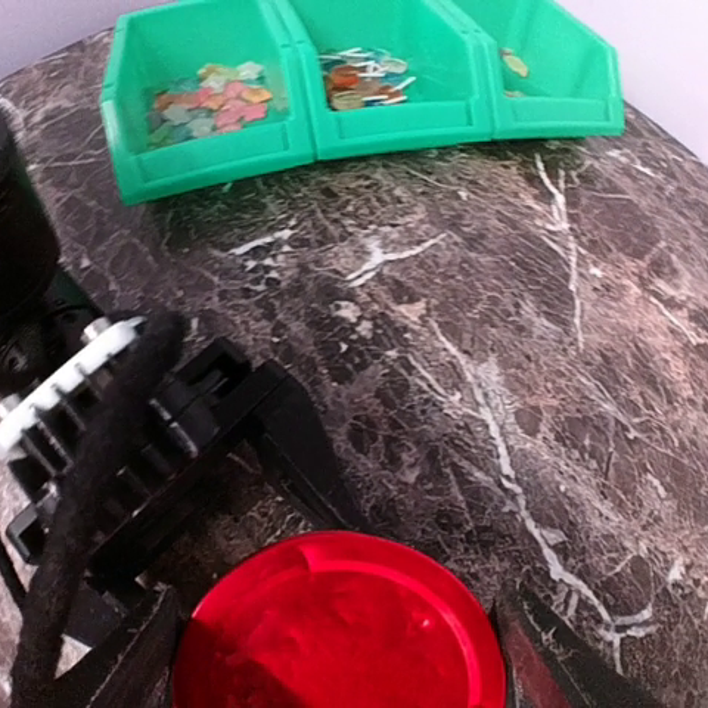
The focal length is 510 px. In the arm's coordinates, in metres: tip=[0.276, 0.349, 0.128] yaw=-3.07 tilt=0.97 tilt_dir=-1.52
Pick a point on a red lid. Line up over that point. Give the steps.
Red lid: pixel (335, 627)
Spot straight below the gripper: (337, 611)
Gap right in the picture ≈ -0.001 m
Gap up in the picture ≈ -0.003 m
Picture right, in the arm's axes = (cos(yaw), sin(yaw)) = (cos(-3.07), sin(-3.07)) = (-0.997, -0.072)
Picture up, in the arm's axes = (-sin(yaw), cos(yaw)) = (0.072, -0.997)
Move = gap right * picture right + gap up * picture up = -0.001 * (-0.997, -0.072) + (-0.003) * (0.072, -0.997) = (0.001, 0.003) m
New position = tip + move = (0.276, 0.349) + (0.001, 0.003) = (0.277, 0.352) m
Distance to move = sqrt(0.001^2 + 0.003^2) = 0.003 m
Lined up before the move (within 0.02 m)? 0.003 < 0.02, so yes
